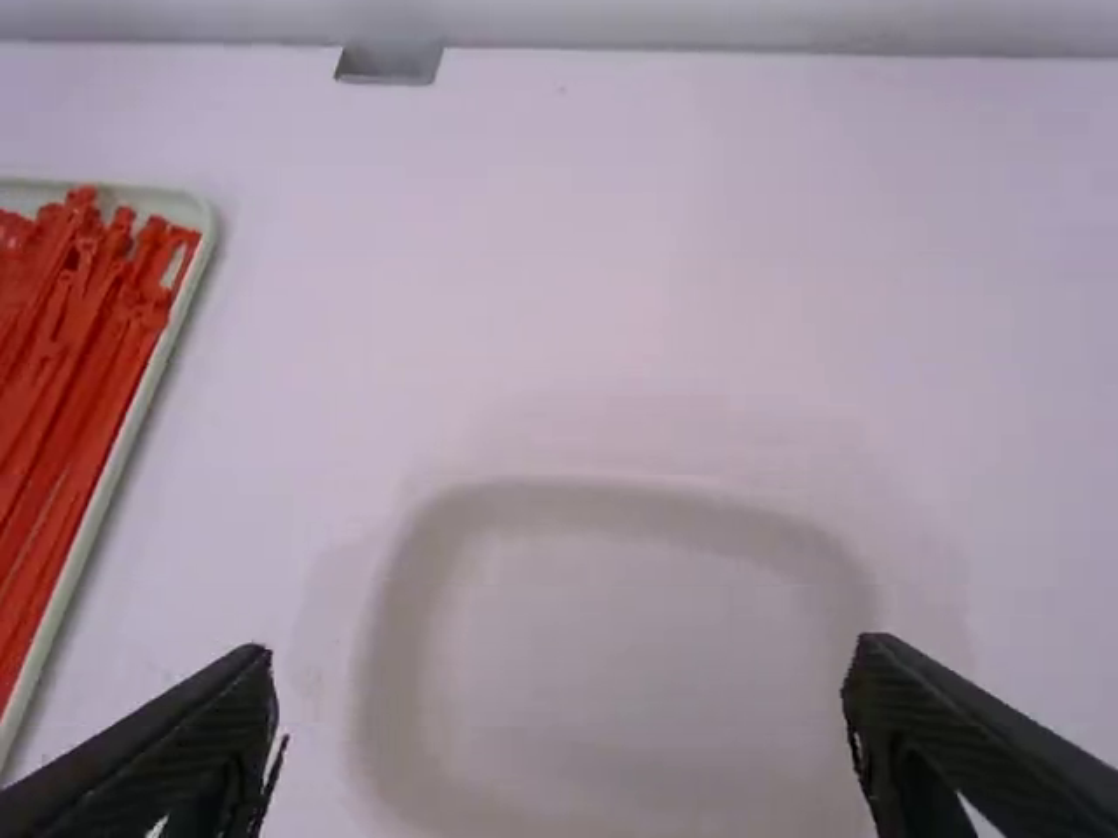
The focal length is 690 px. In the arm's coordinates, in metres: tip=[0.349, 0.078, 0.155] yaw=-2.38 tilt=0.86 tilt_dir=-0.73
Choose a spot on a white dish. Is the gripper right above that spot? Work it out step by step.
White dish: pixel (612, 646)
Where the gripper would land: (618, 701)
Error right in the image ≈ -0.002 m
Error up in the image ≈ 0.021 m
Image right, in the arm's axes = (cos(yaw), sin(yaw)) = (cos(-2.38), sin(-2.38)) = (-0.724, -0.690)
Image up, in the arm's axes = (-sin(yaw), cos(yaw)) = (0.690, -0.724)
Move = error right × image right + error up × image up = -0.002 × (-0.724, -0.690) + 0.021 × (0.690, -0.724) = (0.016, -0.014) m
Goal = tip + move = (0.349, 0.078) + (0.016, -0.014) = (0.365, 0.064) m
Length of the move = √(0.016² + (-0.014)²) = 0.021 m
Lined up (within 0.02 m)? 0.021 ≥ 0.02, so no
